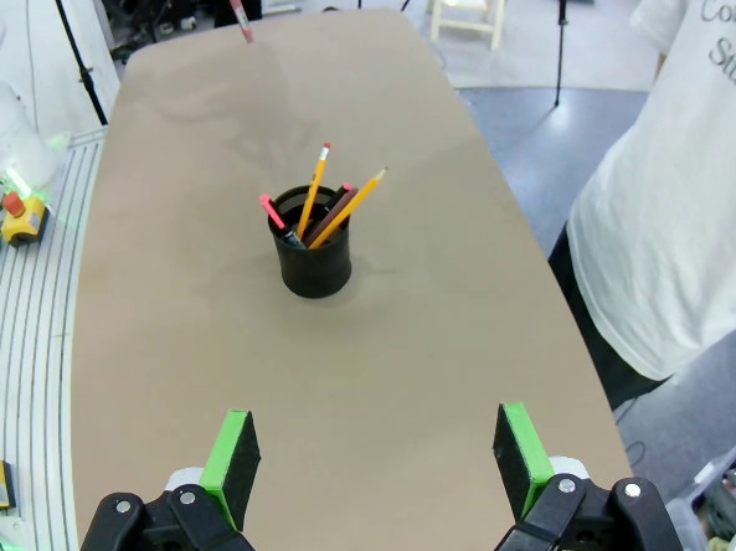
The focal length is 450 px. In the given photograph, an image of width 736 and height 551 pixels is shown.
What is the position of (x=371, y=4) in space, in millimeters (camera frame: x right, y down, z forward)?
(26, -1886, 2749)

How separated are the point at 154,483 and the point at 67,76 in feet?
6.400

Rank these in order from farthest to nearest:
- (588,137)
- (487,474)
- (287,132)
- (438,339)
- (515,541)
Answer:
(588,137), (287,132), (438,339), (487,474), (515,541)

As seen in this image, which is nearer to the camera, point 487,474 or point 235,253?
point 487,474

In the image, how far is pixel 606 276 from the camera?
598mm

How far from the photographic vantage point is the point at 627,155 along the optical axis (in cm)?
52.8

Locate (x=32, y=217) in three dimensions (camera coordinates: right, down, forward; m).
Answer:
(-0.630, -0.114, 0.680)

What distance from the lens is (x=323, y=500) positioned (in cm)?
39.2

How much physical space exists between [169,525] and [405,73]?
0.785 metres

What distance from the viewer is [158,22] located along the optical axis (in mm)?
2473

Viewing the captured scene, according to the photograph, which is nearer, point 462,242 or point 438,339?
point 438,339

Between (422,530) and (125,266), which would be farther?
(125,266)

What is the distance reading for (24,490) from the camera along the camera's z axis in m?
0.477

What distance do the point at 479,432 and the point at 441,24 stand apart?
2.728m

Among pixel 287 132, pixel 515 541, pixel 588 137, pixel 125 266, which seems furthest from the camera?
pixel 588 137

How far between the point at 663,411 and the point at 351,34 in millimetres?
1564

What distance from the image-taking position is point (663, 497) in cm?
117.5

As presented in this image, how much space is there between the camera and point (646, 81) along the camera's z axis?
8.320ft

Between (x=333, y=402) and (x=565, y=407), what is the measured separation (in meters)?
0.249

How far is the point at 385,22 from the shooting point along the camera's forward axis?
849 millimetres

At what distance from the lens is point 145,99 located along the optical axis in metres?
0.708

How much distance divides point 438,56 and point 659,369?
2.346 meters

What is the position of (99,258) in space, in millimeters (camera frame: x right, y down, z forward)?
(-358, -25, 531)
